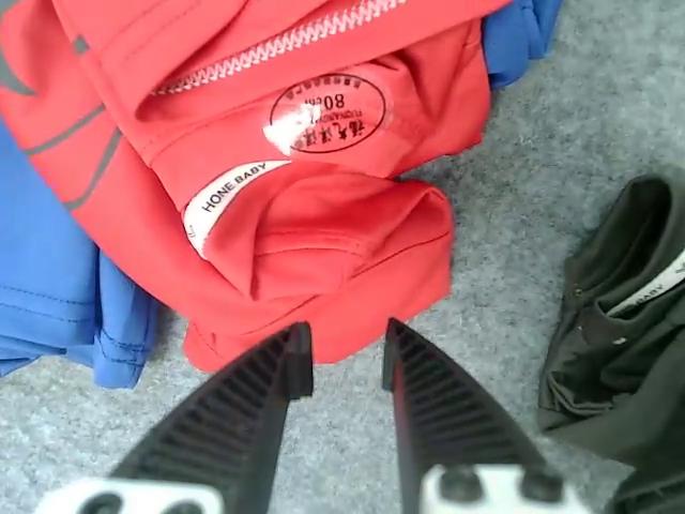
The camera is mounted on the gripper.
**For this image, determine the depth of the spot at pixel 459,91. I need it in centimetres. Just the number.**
14

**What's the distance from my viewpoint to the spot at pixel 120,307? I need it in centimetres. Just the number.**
17

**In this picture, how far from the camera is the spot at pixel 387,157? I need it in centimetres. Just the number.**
13

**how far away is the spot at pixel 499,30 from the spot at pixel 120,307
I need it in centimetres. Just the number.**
15

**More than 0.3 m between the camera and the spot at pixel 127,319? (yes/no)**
No.

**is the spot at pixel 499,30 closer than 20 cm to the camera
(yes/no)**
Yes.

